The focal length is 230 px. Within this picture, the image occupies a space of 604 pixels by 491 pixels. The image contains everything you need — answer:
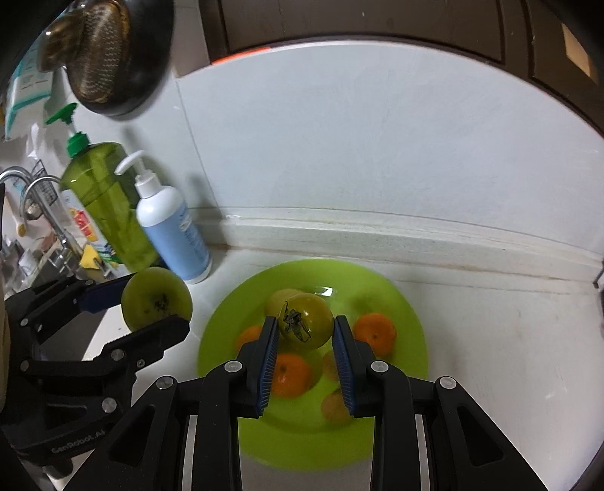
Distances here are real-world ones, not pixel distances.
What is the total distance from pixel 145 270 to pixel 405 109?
0.793 ft

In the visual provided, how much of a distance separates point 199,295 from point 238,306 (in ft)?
0.256

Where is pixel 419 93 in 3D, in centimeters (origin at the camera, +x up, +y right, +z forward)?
(14.6, 10.0, 14.8)

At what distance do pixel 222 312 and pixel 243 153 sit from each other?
0.587 feet

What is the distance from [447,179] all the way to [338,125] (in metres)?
0.127

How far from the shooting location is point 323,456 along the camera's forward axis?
13.5 cm

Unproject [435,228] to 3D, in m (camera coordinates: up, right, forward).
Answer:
(0.037, 0.155, 0.246)

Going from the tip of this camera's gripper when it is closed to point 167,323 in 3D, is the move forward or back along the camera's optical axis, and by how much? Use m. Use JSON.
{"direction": "back", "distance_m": 0.023}

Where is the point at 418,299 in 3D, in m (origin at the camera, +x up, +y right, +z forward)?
(-0.045, 0.129, 0.244)

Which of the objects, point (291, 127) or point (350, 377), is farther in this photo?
point (291, 127)

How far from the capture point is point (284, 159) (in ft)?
0.767

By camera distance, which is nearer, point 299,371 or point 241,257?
point 299,371

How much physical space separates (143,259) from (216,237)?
117 millimetres

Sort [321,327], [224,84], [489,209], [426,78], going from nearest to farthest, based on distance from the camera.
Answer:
[321,327], [426,78], [224,84], [489,209]

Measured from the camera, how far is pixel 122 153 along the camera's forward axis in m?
0.197

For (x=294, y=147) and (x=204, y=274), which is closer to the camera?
(x=294, y=147)

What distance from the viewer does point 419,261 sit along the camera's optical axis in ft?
0.898

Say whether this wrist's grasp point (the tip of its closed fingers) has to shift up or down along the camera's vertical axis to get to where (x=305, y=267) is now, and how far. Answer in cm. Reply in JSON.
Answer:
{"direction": "up", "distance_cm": 2.8}

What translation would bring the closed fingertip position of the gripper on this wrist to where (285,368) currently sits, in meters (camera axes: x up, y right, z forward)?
(-0.049, -0.017, 0.041)

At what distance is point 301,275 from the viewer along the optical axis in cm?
26.6

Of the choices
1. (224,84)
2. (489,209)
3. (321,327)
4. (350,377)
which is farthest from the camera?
(489,209)

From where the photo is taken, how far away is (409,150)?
19.3 cm

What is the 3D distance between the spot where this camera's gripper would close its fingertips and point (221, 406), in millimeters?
77

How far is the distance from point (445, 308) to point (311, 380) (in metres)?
0.170

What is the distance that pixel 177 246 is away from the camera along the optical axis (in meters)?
0.245

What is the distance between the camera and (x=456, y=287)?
0.807 ft

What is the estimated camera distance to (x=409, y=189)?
22.4cm
